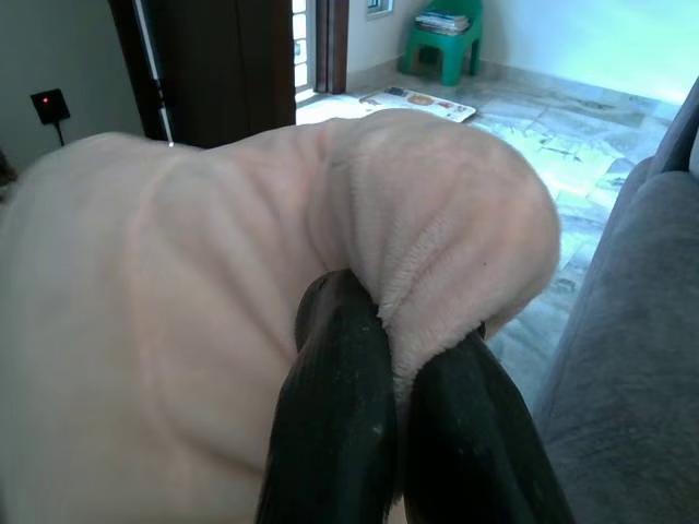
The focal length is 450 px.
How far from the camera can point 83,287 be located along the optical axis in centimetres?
11.3

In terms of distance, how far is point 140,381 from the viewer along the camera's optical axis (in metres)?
0.098

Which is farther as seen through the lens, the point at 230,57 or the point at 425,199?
the point at 230,57

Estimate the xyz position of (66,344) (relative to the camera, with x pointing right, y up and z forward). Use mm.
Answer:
(-69, -21, 105)

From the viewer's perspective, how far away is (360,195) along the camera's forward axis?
0.075 meters

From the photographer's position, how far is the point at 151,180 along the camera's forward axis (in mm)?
132

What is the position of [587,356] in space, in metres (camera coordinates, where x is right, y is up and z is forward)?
(0.183, -0.076, 0.344)

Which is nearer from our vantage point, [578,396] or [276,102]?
[578,396]

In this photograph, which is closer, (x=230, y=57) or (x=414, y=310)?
(x=414, y=310)

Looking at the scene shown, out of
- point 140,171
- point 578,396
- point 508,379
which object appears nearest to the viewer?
point 508,379

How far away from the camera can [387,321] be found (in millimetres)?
66

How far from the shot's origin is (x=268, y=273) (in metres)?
0.108

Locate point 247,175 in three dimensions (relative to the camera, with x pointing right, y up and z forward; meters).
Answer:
(-0.029, 0.023, 0.123)

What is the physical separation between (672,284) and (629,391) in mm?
157

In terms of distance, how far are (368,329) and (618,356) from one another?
1.094 feet

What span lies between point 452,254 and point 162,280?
7.5 cm

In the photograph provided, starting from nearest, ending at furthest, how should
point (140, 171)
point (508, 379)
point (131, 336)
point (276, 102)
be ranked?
point (508, 379)
point (131, 336)
point (140, 171)
point (276, 102)

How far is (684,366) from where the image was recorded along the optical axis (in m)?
0.307

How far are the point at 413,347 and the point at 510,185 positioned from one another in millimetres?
37

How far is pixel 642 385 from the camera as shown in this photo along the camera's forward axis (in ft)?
0.973

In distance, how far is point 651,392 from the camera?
0.950 ft

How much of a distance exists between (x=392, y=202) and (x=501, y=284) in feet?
0.072

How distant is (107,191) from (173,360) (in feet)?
0.209
